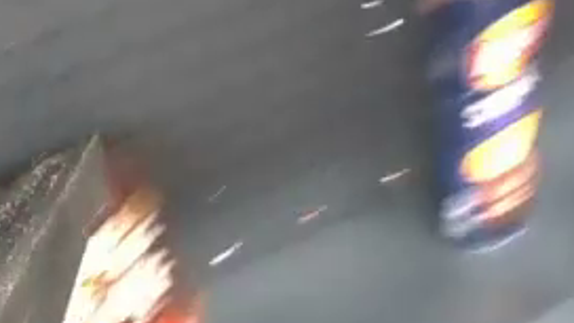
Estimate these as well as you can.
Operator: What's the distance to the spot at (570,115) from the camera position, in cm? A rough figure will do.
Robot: 59
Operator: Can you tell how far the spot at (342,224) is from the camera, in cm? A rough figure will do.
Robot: 53
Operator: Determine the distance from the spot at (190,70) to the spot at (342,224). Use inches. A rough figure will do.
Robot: 7
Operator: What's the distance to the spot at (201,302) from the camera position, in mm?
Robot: 488
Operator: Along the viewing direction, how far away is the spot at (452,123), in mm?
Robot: 428
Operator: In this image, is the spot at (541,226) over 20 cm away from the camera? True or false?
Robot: true
